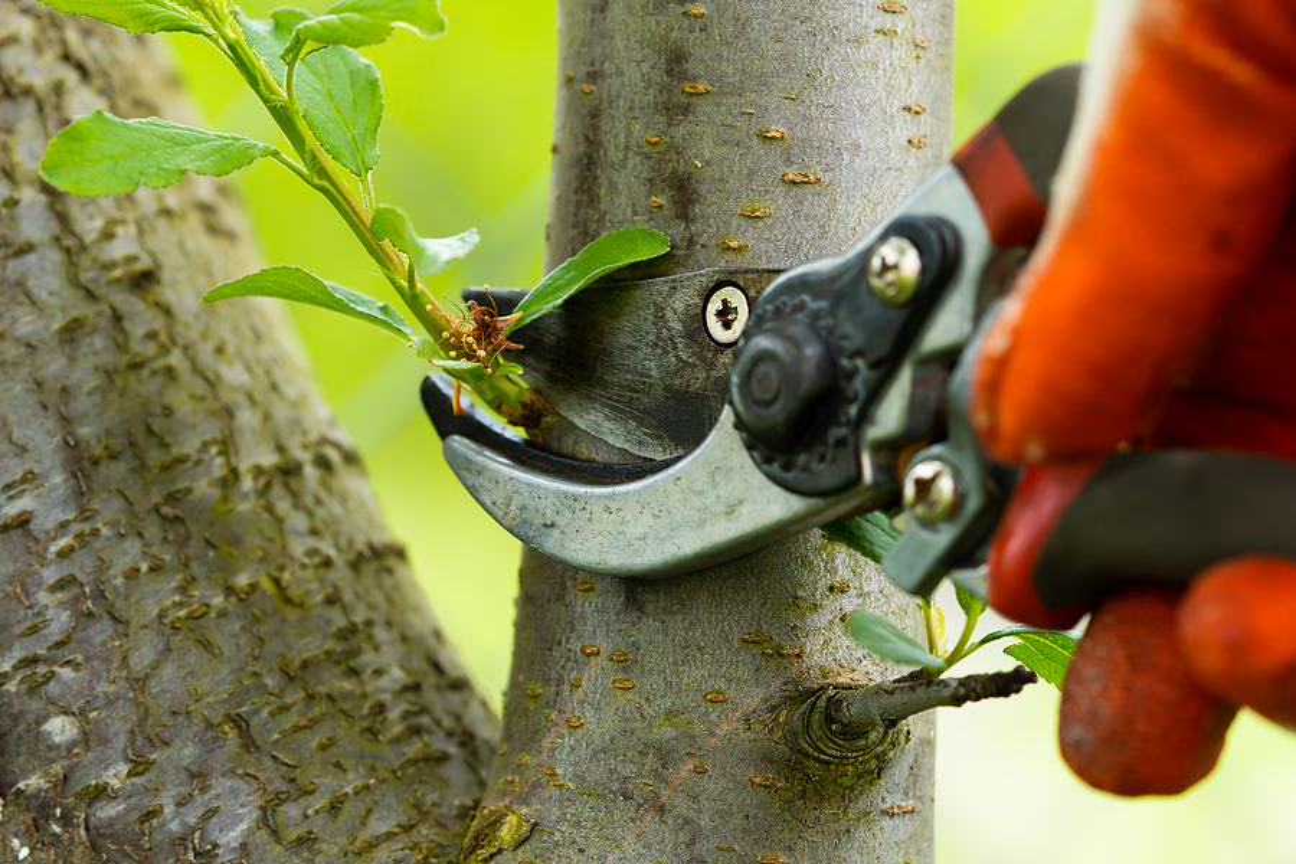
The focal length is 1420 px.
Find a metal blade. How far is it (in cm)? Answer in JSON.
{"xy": [648, 507], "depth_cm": 24.4}
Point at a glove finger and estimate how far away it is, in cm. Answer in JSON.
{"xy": [1138, 702], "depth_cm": 19.0}
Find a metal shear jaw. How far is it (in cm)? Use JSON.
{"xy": [722, 465], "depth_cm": 23.5}
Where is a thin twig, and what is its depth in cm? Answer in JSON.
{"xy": [916, 699], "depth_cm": 23.6}
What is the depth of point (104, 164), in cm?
24.2
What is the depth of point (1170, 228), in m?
0.175
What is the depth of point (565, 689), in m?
0.274
